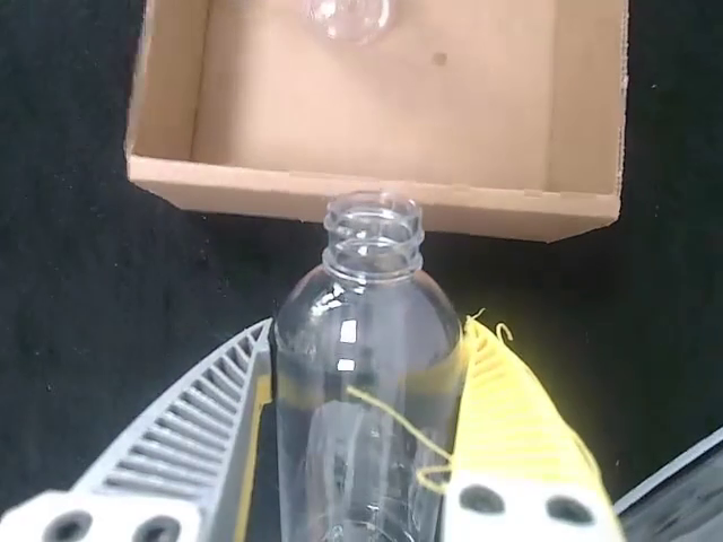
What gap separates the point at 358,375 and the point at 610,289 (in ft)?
0.525

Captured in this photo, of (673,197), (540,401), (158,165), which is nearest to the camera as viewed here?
(540,401)

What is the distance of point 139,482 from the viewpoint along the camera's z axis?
8.1cm

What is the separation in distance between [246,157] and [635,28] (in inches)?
7.44

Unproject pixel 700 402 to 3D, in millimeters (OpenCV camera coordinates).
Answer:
(144, 57, 211)

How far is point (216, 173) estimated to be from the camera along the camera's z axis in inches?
6.64

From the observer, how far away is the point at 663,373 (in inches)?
8.40

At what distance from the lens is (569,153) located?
198 mm

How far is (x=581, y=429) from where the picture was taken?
0.210m

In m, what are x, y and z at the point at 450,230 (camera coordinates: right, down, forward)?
(0.044, -0.014, 0.220)

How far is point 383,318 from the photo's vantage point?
4.21 inches

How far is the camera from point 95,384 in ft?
0.695

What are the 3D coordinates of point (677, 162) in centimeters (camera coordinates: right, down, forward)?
(14.6, -4.5, 22.9)

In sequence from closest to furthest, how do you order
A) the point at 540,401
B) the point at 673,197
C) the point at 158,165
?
the point at 540,401 → the point at 158,165 → the point at 673,197

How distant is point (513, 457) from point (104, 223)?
0.644 feet

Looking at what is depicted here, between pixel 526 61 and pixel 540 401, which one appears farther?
pixel 526 61

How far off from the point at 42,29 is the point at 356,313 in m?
0.222

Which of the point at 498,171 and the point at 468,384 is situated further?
the point at 498,171

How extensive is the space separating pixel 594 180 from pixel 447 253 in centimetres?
6.7

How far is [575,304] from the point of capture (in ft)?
0.720

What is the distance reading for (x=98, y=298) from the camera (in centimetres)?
21.7

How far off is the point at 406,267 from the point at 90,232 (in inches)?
6.55

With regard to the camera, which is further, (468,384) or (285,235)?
(285,235)
